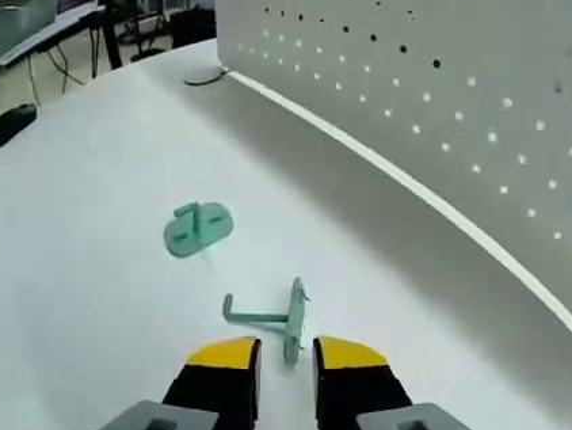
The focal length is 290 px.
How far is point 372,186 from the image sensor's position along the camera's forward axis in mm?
214

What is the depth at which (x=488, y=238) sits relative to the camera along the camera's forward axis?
7.05 inches

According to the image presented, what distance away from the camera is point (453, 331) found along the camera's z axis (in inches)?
5.41

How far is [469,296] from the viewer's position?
0.15m

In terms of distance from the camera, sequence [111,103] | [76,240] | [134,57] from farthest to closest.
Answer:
[134,57]
[111,103]
[76,240]

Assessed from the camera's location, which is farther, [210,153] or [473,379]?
[210,153]

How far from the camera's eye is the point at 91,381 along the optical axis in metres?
0.11

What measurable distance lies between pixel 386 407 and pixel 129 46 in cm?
406.5

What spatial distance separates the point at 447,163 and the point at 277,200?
12.5cm

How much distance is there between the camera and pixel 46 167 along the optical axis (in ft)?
0.73

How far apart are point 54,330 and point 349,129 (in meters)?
0.27

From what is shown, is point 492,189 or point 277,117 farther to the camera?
point 277,117

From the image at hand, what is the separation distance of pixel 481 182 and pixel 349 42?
0.464 feet

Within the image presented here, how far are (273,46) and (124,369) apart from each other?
297 mm

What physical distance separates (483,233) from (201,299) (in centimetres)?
20.3

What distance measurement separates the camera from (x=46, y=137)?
0.862ft

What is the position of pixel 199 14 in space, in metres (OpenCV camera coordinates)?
(-0.721, -1.663, 1.879)

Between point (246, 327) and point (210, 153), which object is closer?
point (246, 327)

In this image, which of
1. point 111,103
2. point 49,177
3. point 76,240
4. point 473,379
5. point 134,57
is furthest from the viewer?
point 134,57

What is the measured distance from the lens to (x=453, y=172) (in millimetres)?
176

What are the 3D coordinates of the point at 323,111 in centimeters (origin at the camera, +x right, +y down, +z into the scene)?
(3.5, -9.5, 25.2)

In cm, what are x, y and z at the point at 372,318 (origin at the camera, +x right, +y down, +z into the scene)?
(4.7, 5.7, 14.6)

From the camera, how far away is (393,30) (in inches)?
6.04
